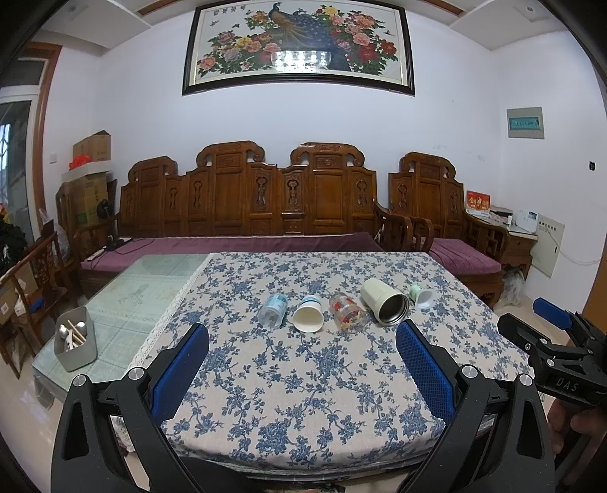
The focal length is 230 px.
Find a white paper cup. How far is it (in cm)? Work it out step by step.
Pixel: (308, 317)
Edge pixels: (297, 307), (323, 322)
Span in pixels = sqrt((323 - 297)^2 + (322 - 307)^2) = 30 px
True span: about 7.0 cm
Distance = focal length * true span / span in pixels = 230 * 7.0 / 30 = 53.7 cm
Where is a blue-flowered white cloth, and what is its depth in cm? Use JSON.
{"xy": [283, 401], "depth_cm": 35.0}
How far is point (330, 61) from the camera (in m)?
1.279
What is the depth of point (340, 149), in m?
1.518
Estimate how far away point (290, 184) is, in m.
1.573
